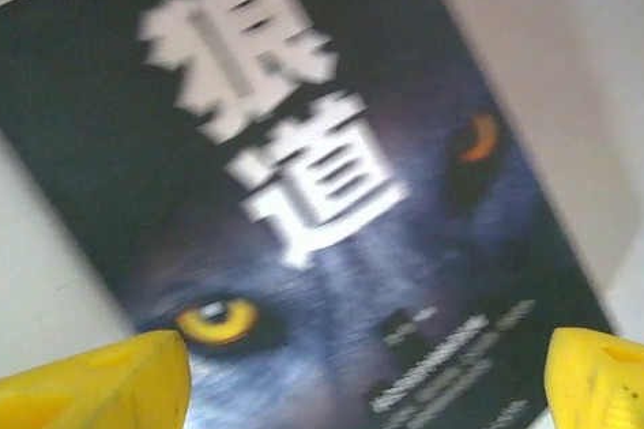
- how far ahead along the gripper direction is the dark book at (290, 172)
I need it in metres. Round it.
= 0.08
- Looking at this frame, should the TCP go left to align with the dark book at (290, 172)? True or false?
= True
